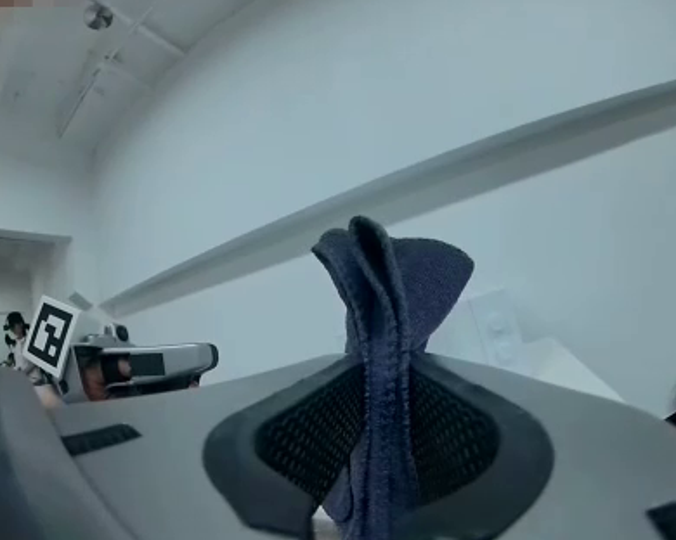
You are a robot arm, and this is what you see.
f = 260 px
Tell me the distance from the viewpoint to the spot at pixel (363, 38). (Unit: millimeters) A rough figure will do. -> 899 mm
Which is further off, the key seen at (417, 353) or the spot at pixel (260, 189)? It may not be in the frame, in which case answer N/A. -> N/A
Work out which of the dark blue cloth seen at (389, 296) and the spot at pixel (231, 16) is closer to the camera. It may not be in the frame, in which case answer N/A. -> the dark blue cloth seen at (389, 296)
